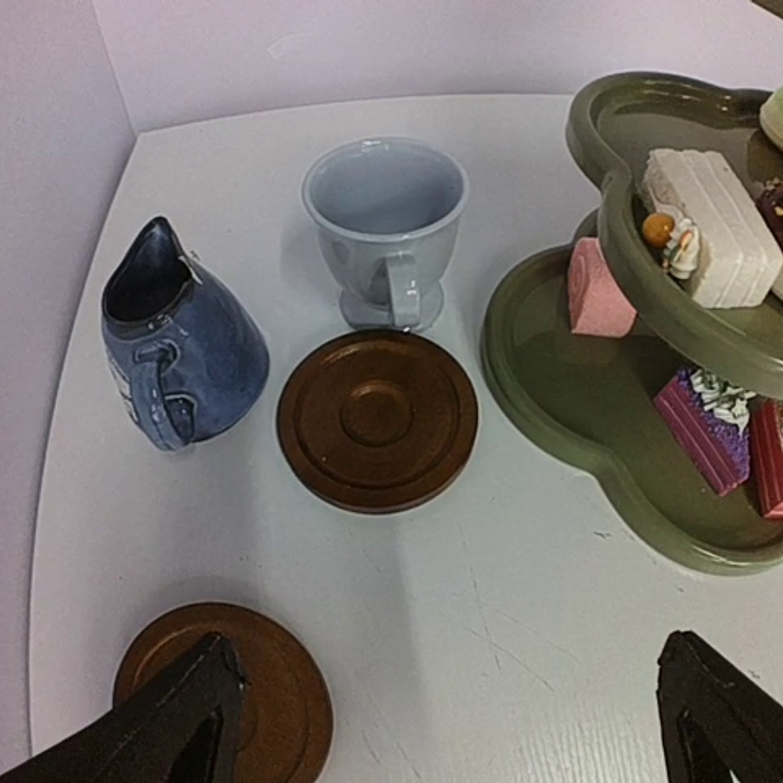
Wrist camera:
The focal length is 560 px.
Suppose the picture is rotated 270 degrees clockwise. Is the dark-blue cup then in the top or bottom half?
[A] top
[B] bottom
[B] bottom
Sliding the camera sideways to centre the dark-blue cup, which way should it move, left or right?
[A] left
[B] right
[A] left
